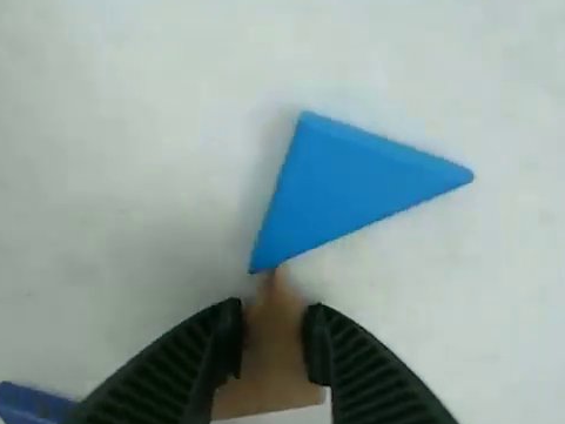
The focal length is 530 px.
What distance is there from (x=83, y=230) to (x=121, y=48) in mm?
39

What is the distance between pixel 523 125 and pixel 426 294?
1.53 inches

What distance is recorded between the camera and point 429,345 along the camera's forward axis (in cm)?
11.7

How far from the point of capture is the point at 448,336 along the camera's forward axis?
4.56 inches

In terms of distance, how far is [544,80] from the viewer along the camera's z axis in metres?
0.092

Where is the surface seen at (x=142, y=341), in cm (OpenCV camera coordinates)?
(-3.2, 3.0, 12.2)

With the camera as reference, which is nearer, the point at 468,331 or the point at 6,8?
the point at 6,8

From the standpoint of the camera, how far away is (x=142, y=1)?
0.091 meters

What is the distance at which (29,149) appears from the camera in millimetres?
104

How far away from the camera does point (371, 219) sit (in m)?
0.099

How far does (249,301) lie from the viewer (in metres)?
0.116

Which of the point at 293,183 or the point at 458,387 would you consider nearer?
the point at 293,183

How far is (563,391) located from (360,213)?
6.8cm

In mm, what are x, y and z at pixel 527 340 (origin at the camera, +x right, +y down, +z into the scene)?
(54, 28, 115)

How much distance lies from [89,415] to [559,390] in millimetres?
101

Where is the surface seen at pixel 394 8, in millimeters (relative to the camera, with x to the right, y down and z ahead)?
(18, -34, 89)

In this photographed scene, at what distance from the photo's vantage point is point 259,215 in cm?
10.6

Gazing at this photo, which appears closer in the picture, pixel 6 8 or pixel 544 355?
pixel 6 8

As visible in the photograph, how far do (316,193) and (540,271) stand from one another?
5.0cm

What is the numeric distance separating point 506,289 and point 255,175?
57 millimetres

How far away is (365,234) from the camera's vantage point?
0.349 ft
